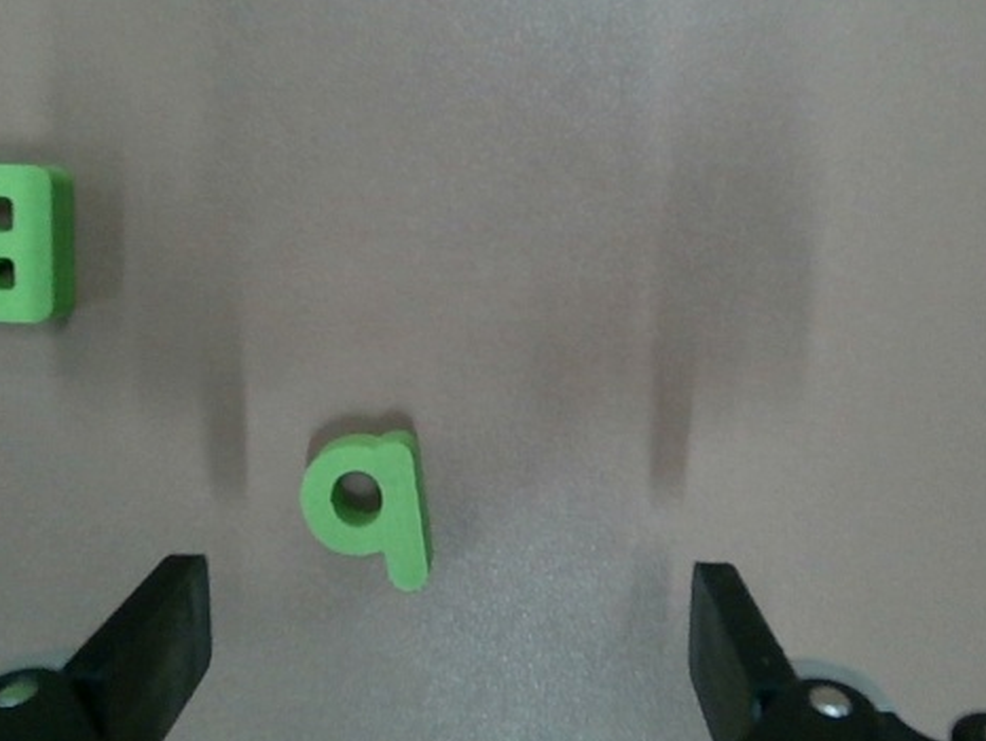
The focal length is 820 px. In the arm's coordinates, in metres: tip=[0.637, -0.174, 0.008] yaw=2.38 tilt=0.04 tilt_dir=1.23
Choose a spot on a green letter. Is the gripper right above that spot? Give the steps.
Green letter: at (371, 500)
Spot straight below the gripper: (455, 566)
Offset right in the image ≈ -0.018 m
Offset up in the image ≈ 0.016 m
Image right, in the arm's axes = (cos(yaw), sin(yaw)) = (cos(2.38), sin(2.38)) = (-0.724, 0.690)
Image up, in the arm's axes = (-sin(yaw), cos(yaw)) = (-0.690, -0.724)
Move = offset right × image right + offset up × image up = -0.018 × (-0.724, 0.690) + 0.016 × (-0.690, -0.724) = (0.002, -0.024) m
New position = tip + move = (0.637, -0.174) + (0.002, -0.024) = (0.639, -0.198) m
Length of the move = √(0.002² + (-0.024)²) = 0.024 m
Lined up (within 0.02 m)? 0.024 ≥ 0.02, so no
